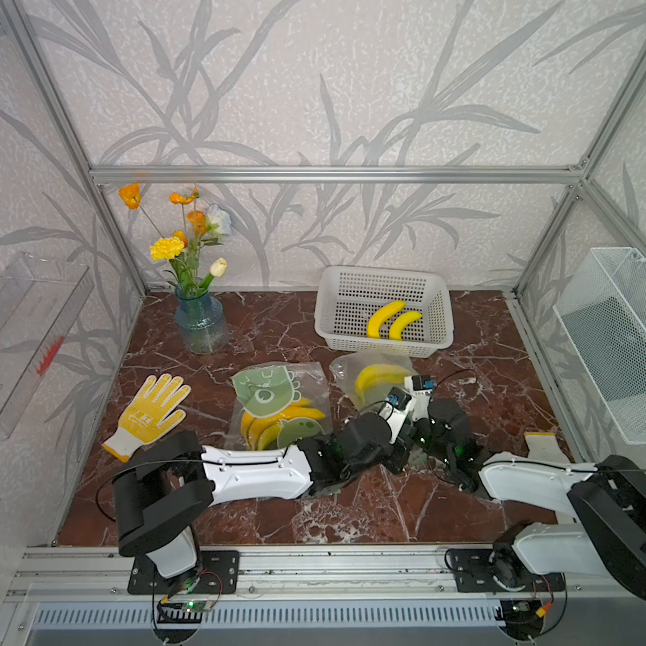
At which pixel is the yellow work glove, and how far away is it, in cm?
(153, 412), 95.8 cm
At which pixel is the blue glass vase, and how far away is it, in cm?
(201, 322), 100.3 cm
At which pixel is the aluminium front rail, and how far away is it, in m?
(44, 572), 0.760 m
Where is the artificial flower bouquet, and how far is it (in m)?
(182, 250), 0.879 m
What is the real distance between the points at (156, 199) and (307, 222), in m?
0.399
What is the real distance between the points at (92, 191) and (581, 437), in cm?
134.4
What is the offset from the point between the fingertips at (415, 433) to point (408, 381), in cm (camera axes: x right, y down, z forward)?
-0.5, -9.6, 3.5
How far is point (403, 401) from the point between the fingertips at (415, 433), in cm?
14.0
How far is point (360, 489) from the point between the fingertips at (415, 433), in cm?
18.7
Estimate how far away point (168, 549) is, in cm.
55.6
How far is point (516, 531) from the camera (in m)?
0.666
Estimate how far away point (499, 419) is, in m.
0.962
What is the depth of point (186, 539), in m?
0.576
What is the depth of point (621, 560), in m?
0.439
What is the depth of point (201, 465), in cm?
47.0
